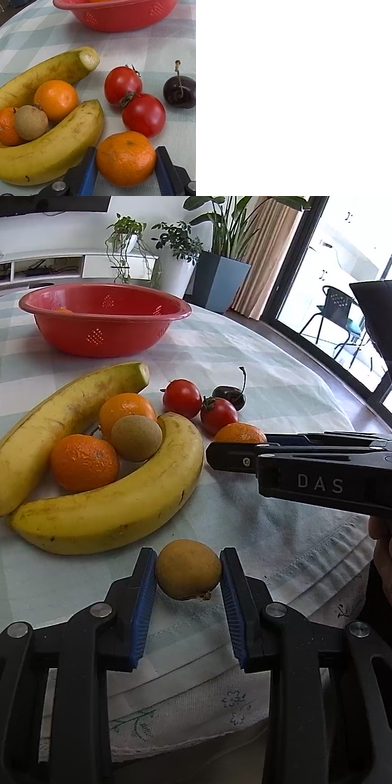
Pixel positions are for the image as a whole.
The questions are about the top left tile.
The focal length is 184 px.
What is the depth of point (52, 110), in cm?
13.5
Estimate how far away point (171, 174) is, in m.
0.086
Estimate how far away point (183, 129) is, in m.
0.133
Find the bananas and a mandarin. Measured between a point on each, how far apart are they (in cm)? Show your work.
Bananas: pixel (41, 154), depth ~ 11.1 cm
Mandarin: pixel (126, 158), depth ~ 9.9 cm
Offset across the image ~ 5.8 cm
Depth offset = 11.1 - 9.9 = 1.2 cm
Distance = sqrt(offset across the image**2 + depth offset**2) = sqrt(5.8**2 + 1.2**2) = 5.9 cm
